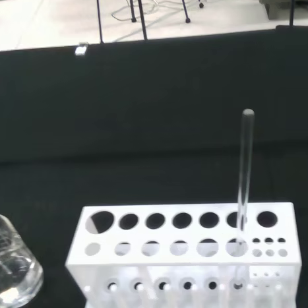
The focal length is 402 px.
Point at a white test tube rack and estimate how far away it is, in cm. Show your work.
Pixel: (188, 245)
Endpoints: (68, 254), (300, 254)
Size in the image = 300 - 68 = 232 px
Real size ≈ 22.7 cm
Distance from the camera = focal length * real size / size in the image = 402 * 22.7 / 232 = 39.3 cm
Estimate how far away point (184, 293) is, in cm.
45.0
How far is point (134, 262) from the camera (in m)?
0.392
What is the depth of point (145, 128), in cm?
66.0
